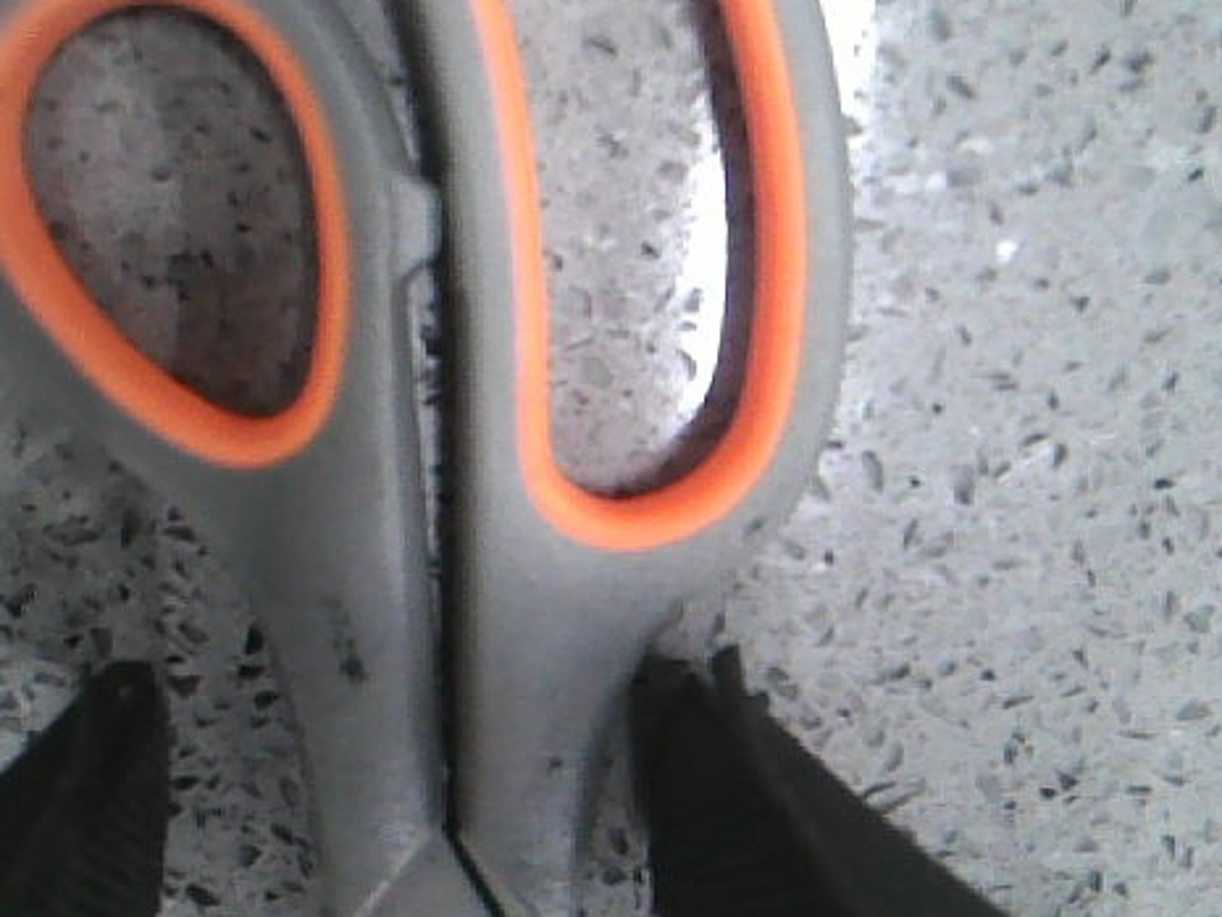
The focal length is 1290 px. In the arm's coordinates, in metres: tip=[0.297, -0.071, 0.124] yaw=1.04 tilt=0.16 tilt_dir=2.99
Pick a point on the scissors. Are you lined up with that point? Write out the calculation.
Scissors: at (448, 797)
Spot straight below the gripper: (418, 752)
Offset right in the picture ≈ 0.003 m
Offset up in the picture ≈ -0.005 m
Picture right, in the arm's axes = (cos(yaw), sin(yaw)) = (cos(1.04), sin(1.04)) = (0.506, 0.862)
Picture up, in the arm's axes = (-sin(yaw), cos(yaw)) = (-0.862, 0.506)
Move = offset right * picture right + offset up * picture up = 0.003 * (0.506, 0.862) + (-0.005) * (-0.862, 0.506) = (0.006, 0.000) m
Target = tip + move = (0.297, -0.071) + (0.006, 0.000) = (0.303, -0.071) m
Length of the move = sqrt(0.006^2 + 0.000^2) = 0.006 m
Lined up (within 0.02 m)? 0.006 < 0.02, so yes
